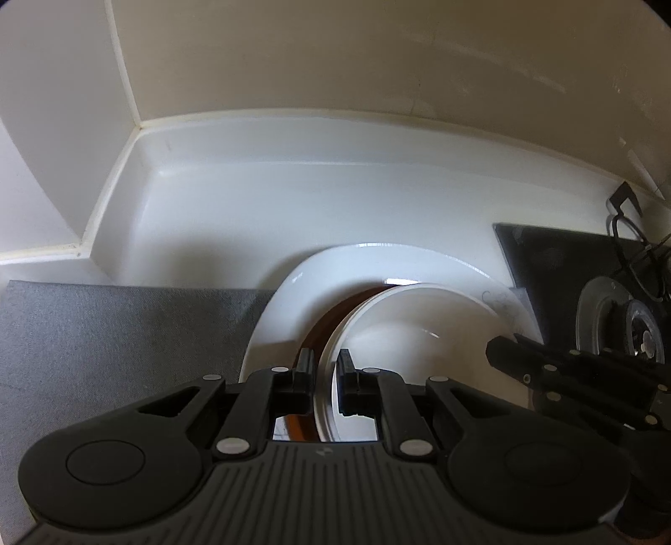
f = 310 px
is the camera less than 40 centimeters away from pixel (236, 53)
Yes
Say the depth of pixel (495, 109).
Roughly 25.6 centimeters from the viewpoint.
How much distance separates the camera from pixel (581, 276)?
Looks like 27.1 centimeters.
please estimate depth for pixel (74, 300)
It's roughly 18.8 centimeters from the lens.
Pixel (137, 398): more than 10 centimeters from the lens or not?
Yes
